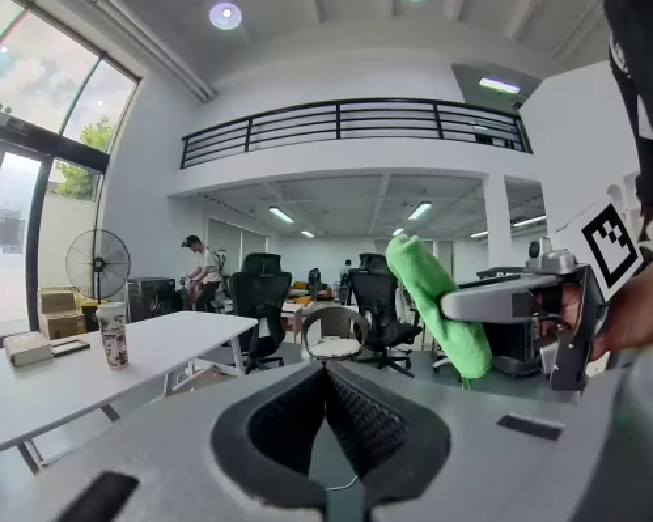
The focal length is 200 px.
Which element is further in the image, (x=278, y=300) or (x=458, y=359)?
(x=278, y=300)

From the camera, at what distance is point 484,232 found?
17.928ft

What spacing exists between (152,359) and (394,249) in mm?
783

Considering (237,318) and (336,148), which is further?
(336,148)

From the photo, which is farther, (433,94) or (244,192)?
(244,192)

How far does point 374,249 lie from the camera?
21.024 feet

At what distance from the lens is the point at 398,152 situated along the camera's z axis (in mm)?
2394

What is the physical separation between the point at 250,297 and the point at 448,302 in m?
1.471

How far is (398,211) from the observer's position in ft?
15.751

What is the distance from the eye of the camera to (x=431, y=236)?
20.206ft

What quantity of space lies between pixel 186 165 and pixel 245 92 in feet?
6.319

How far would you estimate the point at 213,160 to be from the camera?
294.9 cm

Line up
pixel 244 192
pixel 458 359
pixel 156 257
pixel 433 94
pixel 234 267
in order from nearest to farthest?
pixel 458 359, pixel 433 94, pixel 156 257, pixel 244 192, pixel 234 267

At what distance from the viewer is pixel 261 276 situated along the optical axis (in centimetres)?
143.9

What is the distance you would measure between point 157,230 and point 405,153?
167.84 inches

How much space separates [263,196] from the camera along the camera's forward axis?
423.5 centimetres

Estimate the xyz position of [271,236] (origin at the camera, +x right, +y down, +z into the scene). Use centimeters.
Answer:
(-197.0, -90.0, 690.5)

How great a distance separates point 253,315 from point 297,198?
341.7cm

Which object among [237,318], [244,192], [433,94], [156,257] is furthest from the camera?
[244,192]

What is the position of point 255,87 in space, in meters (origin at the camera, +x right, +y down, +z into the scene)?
(-1.391, -3.509, 3.072)

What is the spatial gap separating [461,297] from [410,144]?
2.936 m

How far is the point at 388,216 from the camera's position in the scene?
533.9 cm

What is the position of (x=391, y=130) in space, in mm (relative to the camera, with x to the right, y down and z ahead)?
(991, -1972, 2592)
